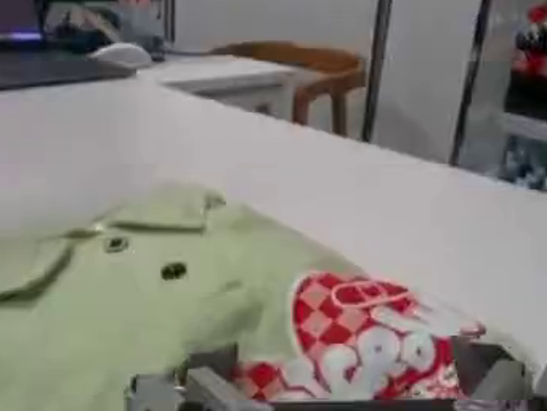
### For the spot at pixel column 222, row 100 and the shirt at column 56, row 307, whose distance to the camera is larger?
A) the spot at pixel column 222, row 100
B) the shirt at column 56, row 307
A

### the camera and the spot at pixel column 371, row 61 less than 1 meter apart?
A) No
B) Yes
A

### 1 meter — is the spot at pixel column 311, row 93 closer than that to the camera?
A) No
B) Yes
A

### For this image, determine the depth of the spot at pixel column 451, row 132.
A) 1.93 meters
B) 0.93 meters
A

### what depth is the spot at pixel column 337, row 66 at
A) 1.24 meters
B) 1.84 meters
B

